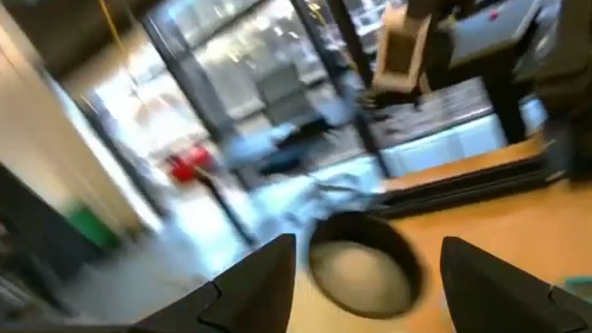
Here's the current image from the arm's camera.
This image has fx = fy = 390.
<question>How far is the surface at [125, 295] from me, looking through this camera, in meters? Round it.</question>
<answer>About 3.57 m.</answer>
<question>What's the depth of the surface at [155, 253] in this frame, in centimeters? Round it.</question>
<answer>About 425 cm.</answer>
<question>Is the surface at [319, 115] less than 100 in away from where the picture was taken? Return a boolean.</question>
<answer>True</answer>
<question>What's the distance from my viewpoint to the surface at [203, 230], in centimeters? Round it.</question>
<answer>About 417 cm.</answer>
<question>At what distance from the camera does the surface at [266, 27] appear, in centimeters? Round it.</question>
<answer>About 349 cm.</answer>
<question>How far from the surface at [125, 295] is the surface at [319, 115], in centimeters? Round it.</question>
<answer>About 265 cm.</answer>
